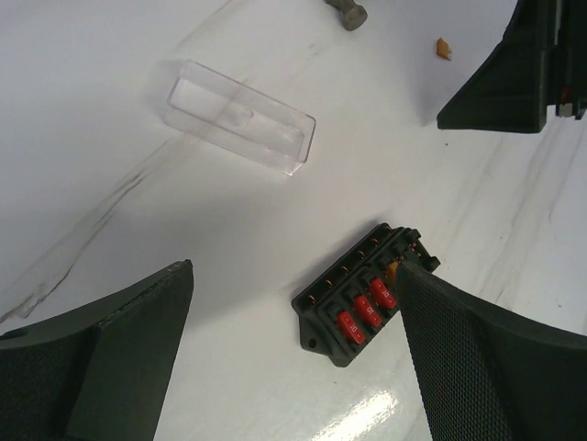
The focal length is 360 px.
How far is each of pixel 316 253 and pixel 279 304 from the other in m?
0.044

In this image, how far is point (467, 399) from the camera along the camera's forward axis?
0.090 meters

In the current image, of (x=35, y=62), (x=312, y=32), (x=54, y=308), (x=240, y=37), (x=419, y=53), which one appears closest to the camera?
(x=54, y=308)

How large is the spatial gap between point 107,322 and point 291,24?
278mm

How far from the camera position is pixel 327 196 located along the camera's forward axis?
26.0cm

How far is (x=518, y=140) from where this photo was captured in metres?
0.368

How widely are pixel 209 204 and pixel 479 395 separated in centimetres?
17.8

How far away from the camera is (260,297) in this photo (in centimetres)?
22.3

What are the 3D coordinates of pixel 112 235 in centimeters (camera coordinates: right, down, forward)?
(-10.1, 0.7, 19.9)

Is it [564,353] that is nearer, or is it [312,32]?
[564,353]

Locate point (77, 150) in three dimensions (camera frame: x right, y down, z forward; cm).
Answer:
(-12.3, -4.1, 20.3)

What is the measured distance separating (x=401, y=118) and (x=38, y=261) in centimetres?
27.9

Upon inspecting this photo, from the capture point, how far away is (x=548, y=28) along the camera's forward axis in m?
0.211

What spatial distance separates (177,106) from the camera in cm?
22.7

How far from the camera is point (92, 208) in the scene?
0.651 feet

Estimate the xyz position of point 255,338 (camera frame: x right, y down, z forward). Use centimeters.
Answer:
(-2.3, 7.0, 21.6)

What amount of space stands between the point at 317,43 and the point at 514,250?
0.819 ft

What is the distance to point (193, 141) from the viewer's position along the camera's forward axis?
231mm

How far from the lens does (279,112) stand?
0.253 m

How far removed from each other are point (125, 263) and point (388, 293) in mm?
152

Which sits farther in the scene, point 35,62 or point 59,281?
point 35,62

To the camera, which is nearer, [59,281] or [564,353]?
[564,353]

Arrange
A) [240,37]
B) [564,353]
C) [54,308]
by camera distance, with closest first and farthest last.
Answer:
[564,353] → [54,308] → [240,37]
